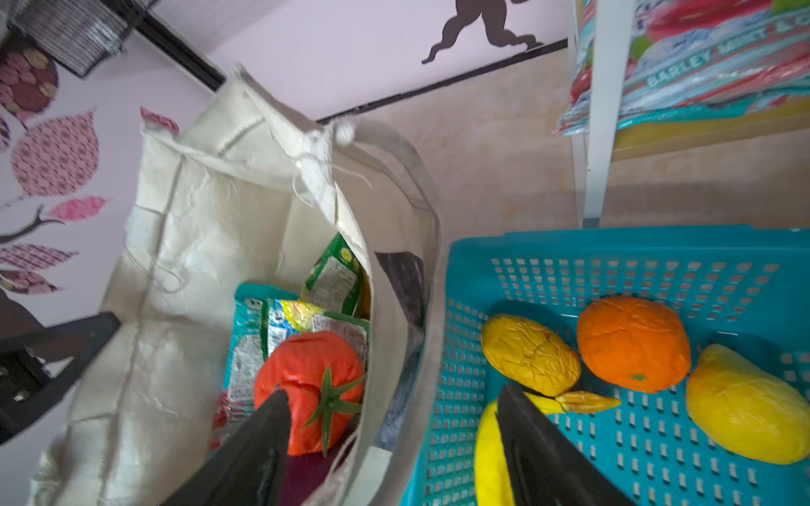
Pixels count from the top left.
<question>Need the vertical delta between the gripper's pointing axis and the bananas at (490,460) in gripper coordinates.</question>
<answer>down by 16.0 centimeters</answer>
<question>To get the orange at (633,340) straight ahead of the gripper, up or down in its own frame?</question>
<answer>down</answer>
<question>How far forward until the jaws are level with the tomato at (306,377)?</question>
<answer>about 7.6 centimeters</answer>
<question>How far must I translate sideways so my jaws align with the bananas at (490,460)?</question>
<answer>right by 7.9 centimeters</answer>
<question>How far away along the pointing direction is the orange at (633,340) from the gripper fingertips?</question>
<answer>about 8.9 centimeters</answer>
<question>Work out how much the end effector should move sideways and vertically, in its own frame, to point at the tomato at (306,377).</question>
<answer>left by 5.8 centimeters and down by 8.2 centimeters</answer>
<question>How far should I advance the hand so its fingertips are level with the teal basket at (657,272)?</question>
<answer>about 10.6 centimeters</answer>
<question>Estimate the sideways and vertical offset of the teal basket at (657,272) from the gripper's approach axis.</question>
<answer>right by 18.9 centimeters and down by 2.2 centimeters</answer>
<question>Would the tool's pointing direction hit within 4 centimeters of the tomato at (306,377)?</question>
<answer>no</answer>
